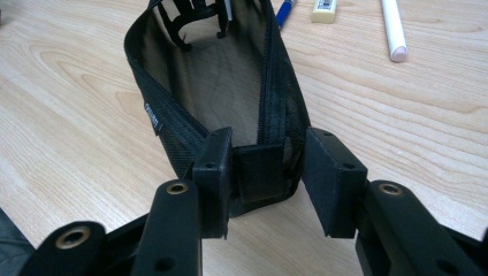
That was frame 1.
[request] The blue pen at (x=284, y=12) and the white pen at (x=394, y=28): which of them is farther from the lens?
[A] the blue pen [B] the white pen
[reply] A
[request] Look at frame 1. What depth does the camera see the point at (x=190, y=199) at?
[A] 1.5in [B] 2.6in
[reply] B
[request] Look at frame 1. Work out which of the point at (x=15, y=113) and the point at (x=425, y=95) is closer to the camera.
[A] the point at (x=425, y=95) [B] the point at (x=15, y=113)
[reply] A
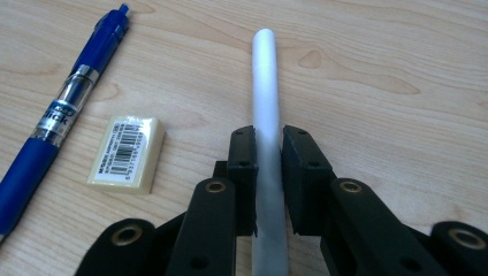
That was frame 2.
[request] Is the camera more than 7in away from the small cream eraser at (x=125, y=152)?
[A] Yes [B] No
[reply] B
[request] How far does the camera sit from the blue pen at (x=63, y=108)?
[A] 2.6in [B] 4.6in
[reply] B
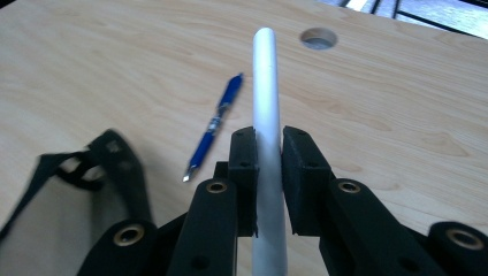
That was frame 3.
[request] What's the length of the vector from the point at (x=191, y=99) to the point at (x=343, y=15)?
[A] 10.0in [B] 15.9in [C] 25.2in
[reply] A
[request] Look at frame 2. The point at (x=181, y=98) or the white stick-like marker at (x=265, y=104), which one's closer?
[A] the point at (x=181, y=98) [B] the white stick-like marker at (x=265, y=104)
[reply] B
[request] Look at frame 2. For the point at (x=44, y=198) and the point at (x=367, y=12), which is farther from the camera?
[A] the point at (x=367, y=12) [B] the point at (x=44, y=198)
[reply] A
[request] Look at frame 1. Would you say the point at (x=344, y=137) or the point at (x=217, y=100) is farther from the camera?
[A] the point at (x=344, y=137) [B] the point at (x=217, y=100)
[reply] B
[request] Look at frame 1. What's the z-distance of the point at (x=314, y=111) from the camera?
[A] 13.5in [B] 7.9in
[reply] B
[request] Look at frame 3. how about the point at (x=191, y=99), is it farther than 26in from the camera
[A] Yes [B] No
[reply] B
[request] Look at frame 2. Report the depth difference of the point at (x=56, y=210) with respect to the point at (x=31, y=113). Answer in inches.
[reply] -0.9in
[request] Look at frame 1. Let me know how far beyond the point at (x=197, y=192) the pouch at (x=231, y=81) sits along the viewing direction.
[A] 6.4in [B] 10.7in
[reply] A
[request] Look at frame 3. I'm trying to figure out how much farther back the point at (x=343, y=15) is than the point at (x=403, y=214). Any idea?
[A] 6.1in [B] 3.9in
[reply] A
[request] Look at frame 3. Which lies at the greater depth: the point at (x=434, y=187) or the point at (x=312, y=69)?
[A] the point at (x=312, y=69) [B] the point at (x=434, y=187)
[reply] A
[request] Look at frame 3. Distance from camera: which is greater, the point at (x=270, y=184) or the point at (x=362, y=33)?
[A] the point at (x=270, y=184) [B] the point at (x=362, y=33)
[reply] B
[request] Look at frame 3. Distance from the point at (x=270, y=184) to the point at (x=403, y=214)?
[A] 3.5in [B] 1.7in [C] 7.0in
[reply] C
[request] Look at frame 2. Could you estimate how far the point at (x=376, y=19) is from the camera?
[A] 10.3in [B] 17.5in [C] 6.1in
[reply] C
